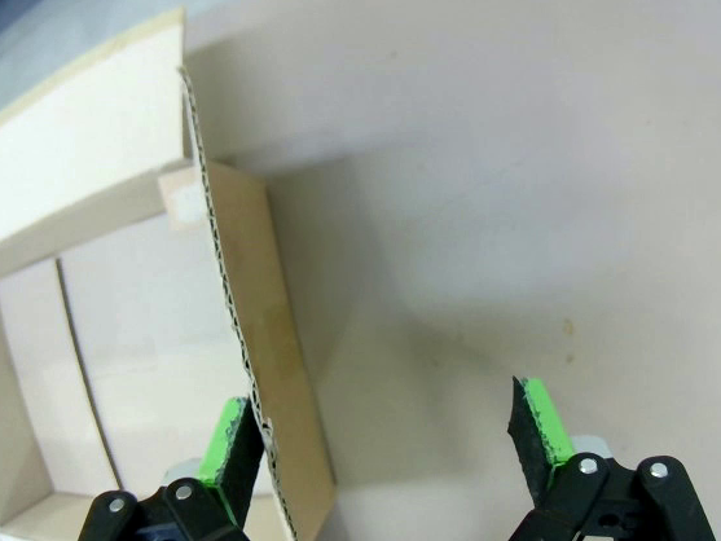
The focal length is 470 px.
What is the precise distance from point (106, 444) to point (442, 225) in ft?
1.208

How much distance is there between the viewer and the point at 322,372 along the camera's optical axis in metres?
0.347

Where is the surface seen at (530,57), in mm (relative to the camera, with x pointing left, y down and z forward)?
(-123, -157, 306)

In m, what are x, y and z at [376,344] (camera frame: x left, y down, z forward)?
(-0.011, 0.054, 0.338)

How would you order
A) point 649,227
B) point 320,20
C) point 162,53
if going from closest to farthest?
point 162,53 → point 649,227 → point 320,20

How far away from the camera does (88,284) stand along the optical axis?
38.1 cm

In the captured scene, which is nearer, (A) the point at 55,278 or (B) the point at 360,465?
(B) the point at 360,465

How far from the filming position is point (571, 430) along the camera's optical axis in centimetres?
31.3

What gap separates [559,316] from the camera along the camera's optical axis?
0.312m

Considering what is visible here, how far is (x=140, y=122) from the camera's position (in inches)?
10.03

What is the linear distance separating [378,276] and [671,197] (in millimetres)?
227

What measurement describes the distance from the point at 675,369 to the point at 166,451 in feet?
1.410

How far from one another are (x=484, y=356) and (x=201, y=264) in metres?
0.226

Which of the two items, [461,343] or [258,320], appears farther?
[461,343]

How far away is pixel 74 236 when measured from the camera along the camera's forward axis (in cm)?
34.3

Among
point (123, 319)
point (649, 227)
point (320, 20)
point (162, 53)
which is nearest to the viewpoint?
point (162, 53)

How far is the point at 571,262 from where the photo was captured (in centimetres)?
30.9

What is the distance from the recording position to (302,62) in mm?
339

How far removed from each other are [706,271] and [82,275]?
52.3 centimetres

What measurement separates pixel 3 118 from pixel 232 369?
285 mm

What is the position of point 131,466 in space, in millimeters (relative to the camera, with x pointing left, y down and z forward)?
(220, 184, 386)

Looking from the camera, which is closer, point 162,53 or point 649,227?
point 162,53

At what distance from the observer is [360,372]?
342mm
